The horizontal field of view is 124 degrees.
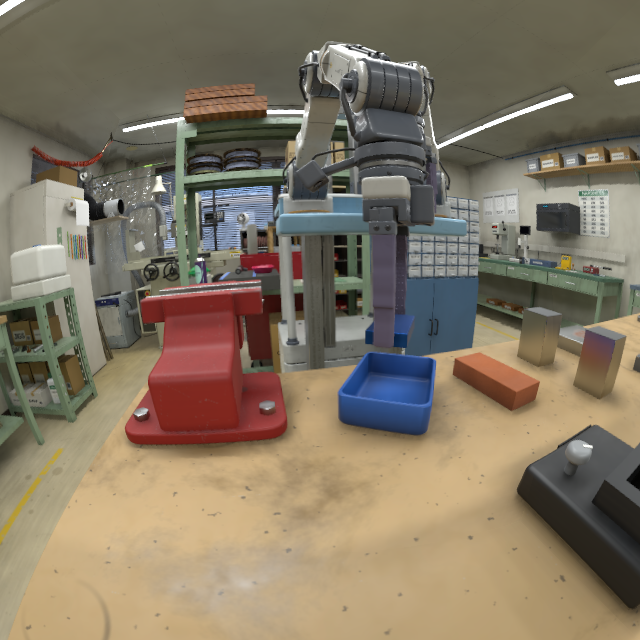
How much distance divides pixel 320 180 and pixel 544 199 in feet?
13.473

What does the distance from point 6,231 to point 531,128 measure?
5.125m

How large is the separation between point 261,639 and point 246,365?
2479mm

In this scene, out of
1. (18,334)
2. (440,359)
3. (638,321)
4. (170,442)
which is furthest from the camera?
(18,334)

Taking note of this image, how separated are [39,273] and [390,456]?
6.971ft

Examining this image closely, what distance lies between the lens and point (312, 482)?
204 millimetres

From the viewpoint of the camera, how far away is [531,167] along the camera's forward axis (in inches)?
105.43

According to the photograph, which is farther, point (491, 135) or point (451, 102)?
point (491, 135)

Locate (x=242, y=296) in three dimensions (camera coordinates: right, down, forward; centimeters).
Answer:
(-8.4, -2.5, 31.4)

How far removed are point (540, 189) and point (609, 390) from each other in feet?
13.190

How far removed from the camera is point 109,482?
7.02 inches

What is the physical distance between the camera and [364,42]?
132.3 cm

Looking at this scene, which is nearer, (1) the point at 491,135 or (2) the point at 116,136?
(2) the point at 116,136

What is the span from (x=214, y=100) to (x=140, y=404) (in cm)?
177.9

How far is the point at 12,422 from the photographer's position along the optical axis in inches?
39.48

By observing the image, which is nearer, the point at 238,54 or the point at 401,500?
the point at 401,500

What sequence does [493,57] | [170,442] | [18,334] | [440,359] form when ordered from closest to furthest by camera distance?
1. [170,442]
2. [440,359]
3. [493,57]
4. [18,334]

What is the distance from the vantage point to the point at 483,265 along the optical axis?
349.3cm

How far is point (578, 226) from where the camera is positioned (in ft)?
7.745

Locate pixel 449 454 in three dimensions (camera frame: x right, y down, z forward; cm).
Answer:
(11.2, 11.6, 22.1)

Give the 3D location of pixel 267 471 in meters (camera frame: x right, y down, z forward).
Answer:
(-0.042, 0.122, 0.216)

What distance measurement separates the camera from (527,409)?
26.6cm

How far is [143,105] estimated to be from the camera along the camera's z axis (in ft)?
5.889
